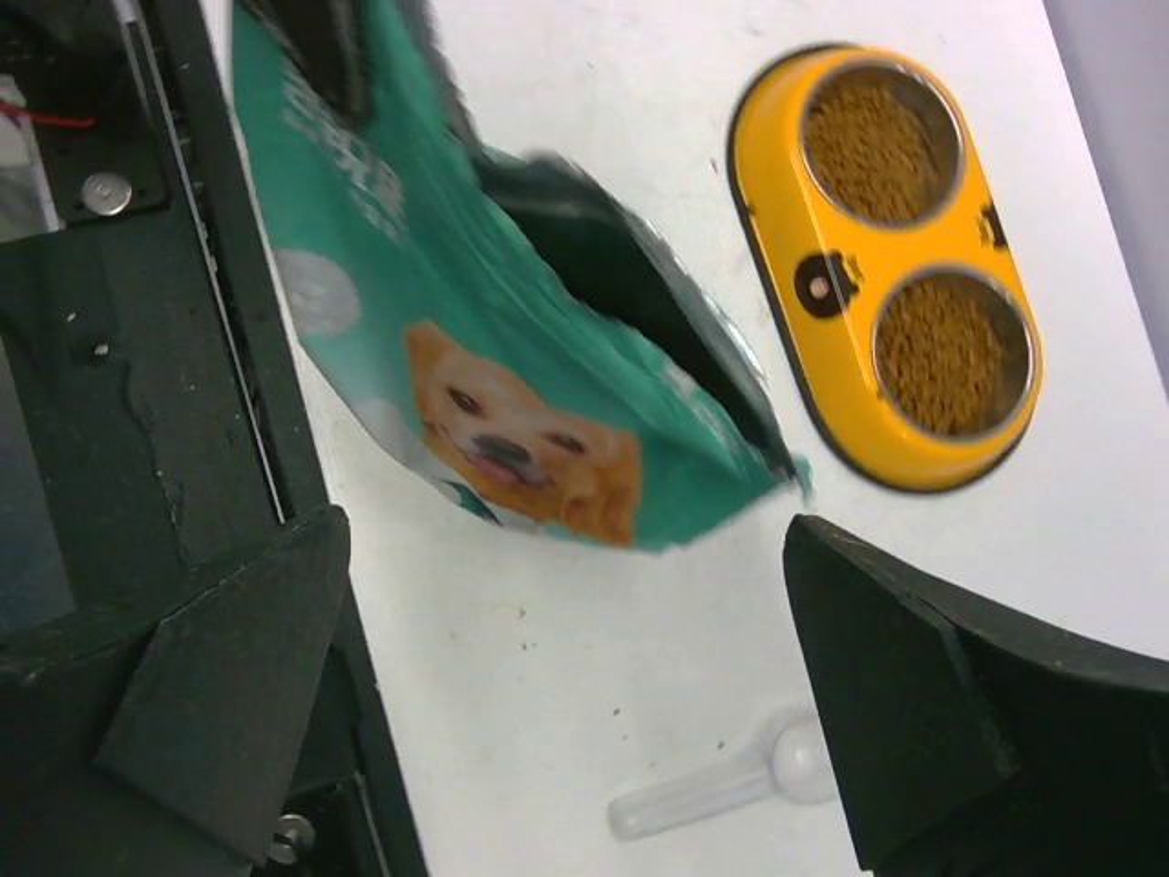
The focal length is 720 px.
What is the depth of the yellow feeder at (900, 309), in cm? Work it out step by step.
Real span ≈ 36.3 cm
Edges: (813, 50), (960, 485)
Span in the image = √((960 - 813)² + (485 - 50)²) = 459 px
Distance = focal length × real span / span in the image = 720 × 36.3 / 459 = 56.9 cm
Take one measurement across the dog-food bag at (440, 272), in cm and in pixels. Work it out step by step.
Real span ≈ 20.4 cm
Edges: (234, 88), (721, 522)
Span in the image = √((721 - 234)² + (522 - 88)²) = 652 px
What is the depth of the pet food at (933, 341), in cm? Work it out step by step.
Real span ≈ 12.5 cm
Edges: (909, 284), (972, 434)
Span in the image = √((972 - 909)² + (434 - 284)²) = 163 px
Distance = focal length × real span / span in the image = 720 × 12.5 / 163 = 55.2 cm
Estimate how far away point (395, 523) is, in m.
0.500
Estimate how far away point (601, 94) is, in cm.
55.8
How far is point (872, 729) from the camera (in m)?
0.106
